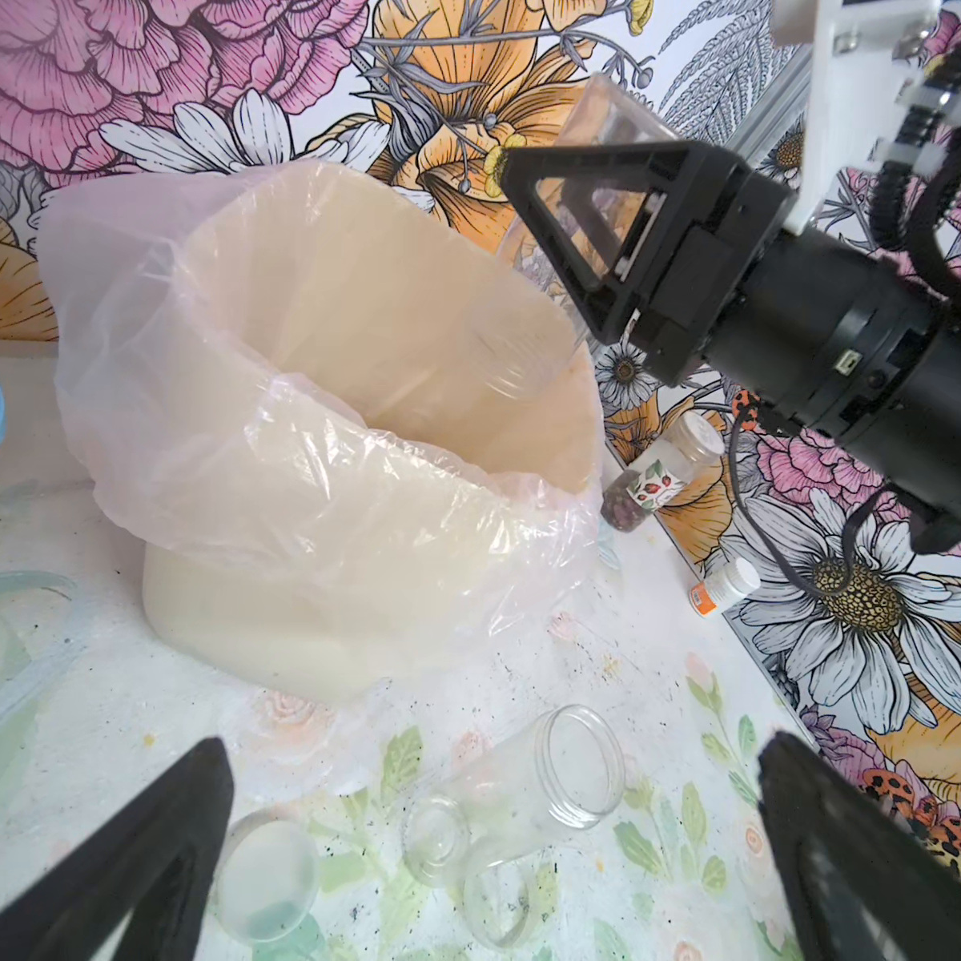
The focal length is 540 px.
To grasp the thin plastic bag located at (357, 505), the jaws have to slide left.
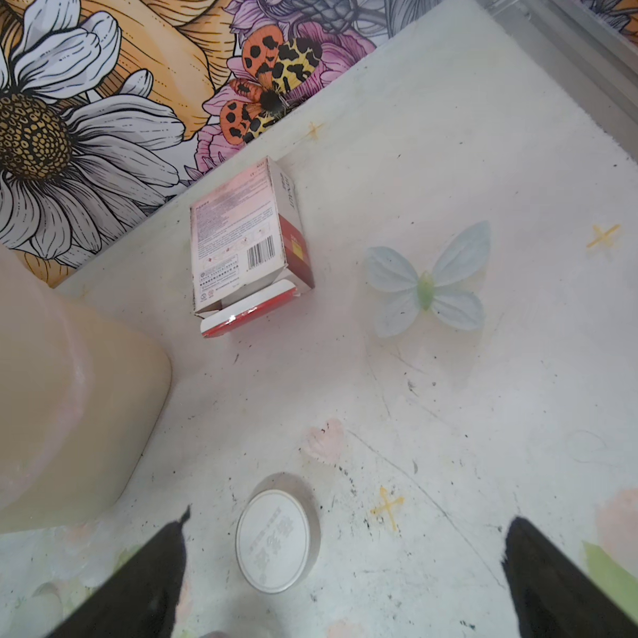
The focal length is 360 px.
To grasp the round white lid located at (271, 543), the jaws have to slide left.
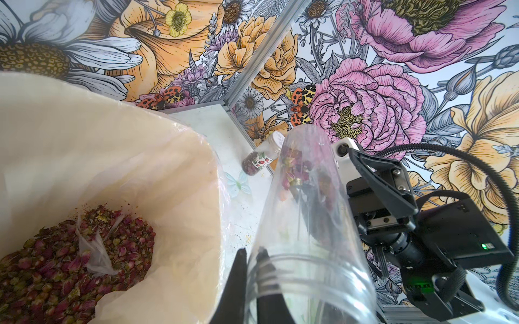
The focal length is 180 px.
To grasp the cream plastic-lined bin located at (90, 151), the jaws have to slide left.
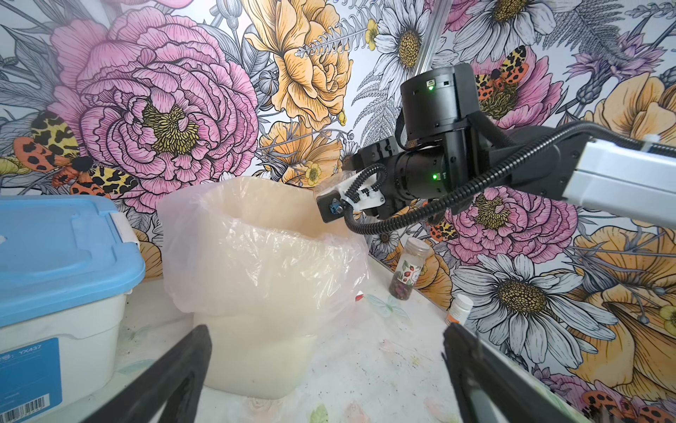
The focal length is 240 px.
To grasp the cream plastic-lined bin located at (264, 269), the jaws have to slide left.
